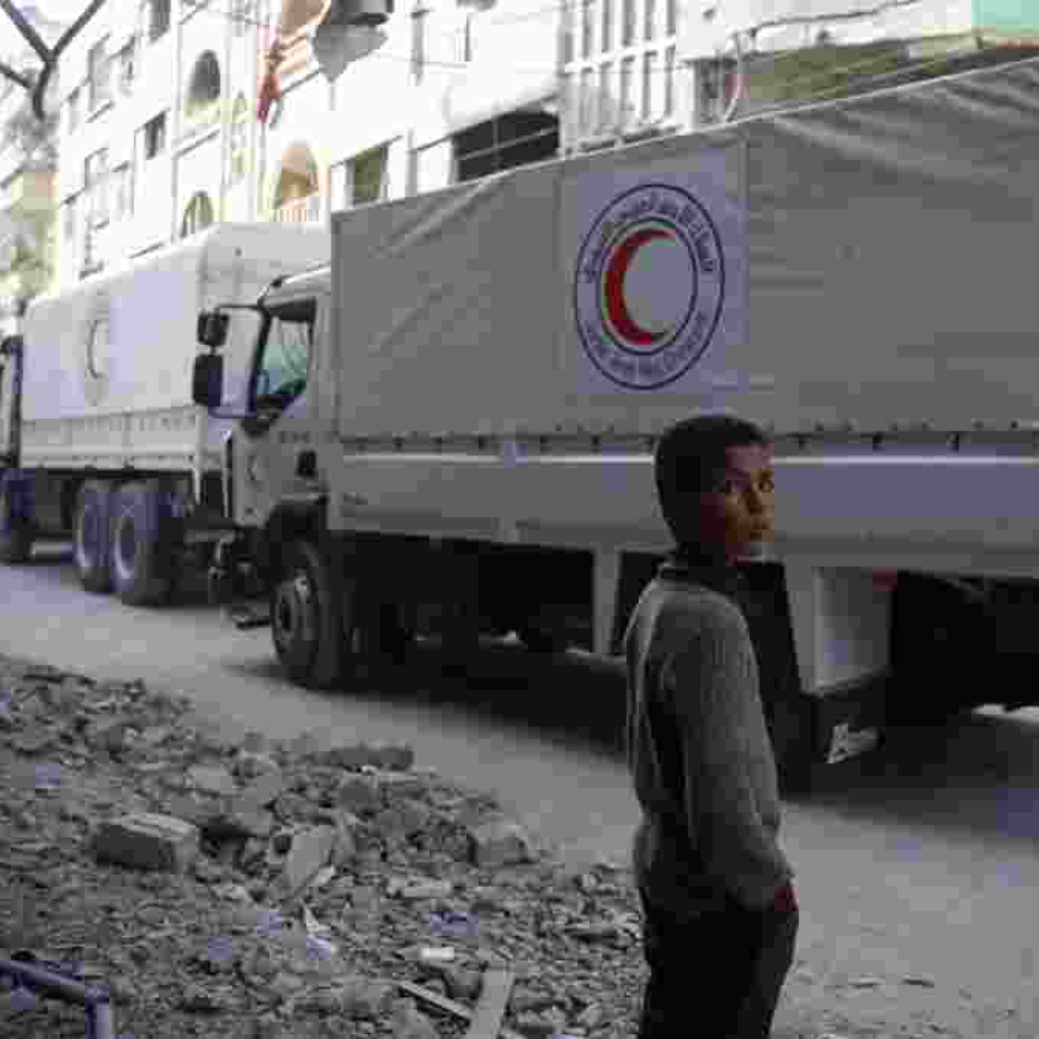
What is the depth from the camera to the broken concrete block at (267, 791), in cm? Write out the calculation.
Edges: (244, 801), (286, 771)
Actual span across the line of sight ~ 19.0 cm
Span in the image = sqrt((286 - 244)**2 + (801 - 771)**2) = 52 px
Focal length ~ 1310 px
Depth = focal length * actual span / span in the image = 1310 * 19.0 / 52 = 478.7 cm
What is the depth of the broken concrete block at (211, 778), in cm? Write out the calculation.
Edges: (184, 774), (238, 785)
Actual span across the line of sight ~ 21.3 cm
Span in the image = sqrt((238 - 184)**2 + (785 - 774)**2) = 55 px
Depth = focal length * actual span / span in the image = 1310 * 21.3 / 55 = 507.3 cm
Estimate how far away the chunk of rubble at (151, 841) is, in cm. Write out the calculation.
Edges: (90, 842), (199, 842)
Actual span across the line of sight ~ 32.9 cm
Span in the image = 199 - 90 = 109 px
Depth = focal length * actual span / span in the image = 1310 * 32.9 / 109 = 395.4 cm
